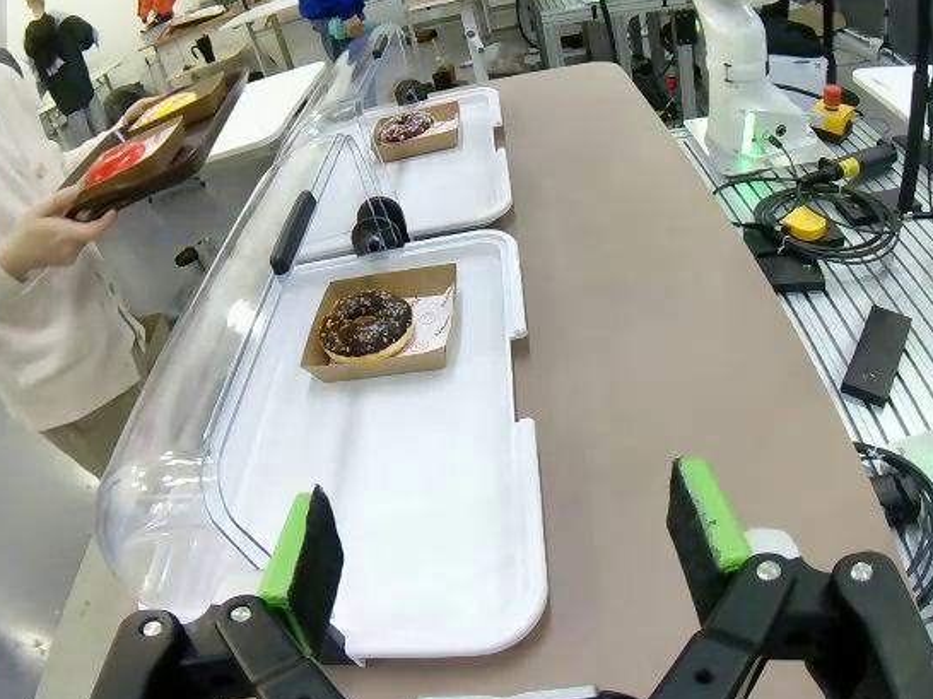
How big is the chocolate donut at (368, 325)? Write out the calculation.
Physical span ≈ 9.4 cm
Opposite edges: (319, 327), (413, 322)
Span in the image = √((413 - 319)² + (327 - 322)²) = 94 px
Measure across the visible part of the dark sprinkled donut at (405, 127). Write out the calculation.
Physical span ≈ 8.7 cm
Opposite edges: (380, 134), (432, 119)
Span in the image = √((432 - 380)² + (134 - 119)²) = 54 px
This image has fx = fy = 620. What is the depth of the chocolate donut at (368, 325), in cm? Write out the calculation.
Depth = focal length · physical span / span in the image = 620 · 9.4 / 94 = 62.0 cm
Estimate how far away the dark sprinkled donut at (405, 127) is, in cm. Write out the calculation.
Depth = focal length · physical span / span in the image = 620 · 8.7 / 54 = 99.9 cm
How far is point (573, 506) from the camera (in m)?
0.42
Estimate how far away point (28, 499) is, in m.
1.80
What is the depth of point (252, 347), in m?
0.36
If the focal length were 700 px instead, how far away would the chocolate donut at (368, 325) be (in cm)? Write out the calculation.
Depth = focal length · physical span / span in the image = 700 · 9.4 / 94 = 70.0 cm
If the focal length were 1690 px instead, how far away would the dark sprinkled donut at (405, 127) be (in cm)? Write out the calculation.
Depth = focal length · physical span / span in the image = 1690 · 8.7 / 54 = 272.3 cm
